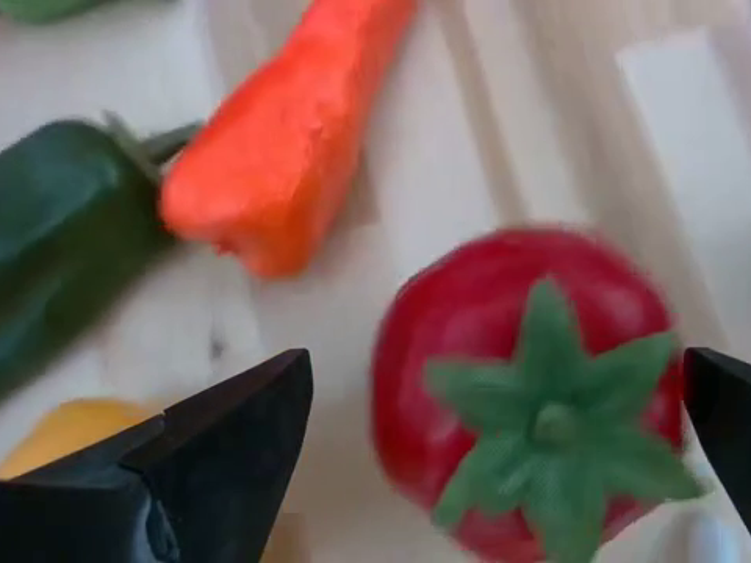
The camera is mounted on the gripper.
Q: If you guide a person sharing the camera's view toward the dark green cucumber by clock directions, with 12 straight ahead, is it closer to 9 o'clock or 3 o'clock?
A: 9 o'clock
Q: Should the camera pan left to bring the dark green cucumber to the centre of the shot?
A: Yes
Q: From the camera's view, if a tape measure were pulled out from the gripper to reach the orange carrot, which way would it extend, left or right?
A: Left
